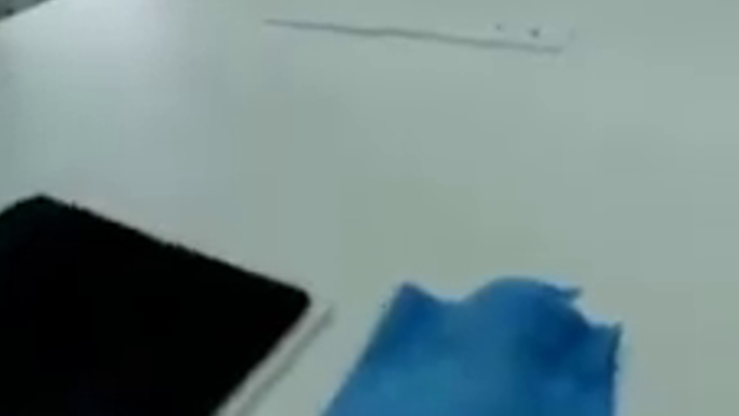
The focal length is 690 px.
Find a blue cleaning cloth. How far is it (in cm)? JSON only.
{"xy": [475, 397], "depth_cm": 21.8}
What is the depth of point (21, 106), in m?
0.531
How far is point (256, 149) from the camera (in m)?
0.424
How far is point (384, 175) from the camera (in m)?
0.387
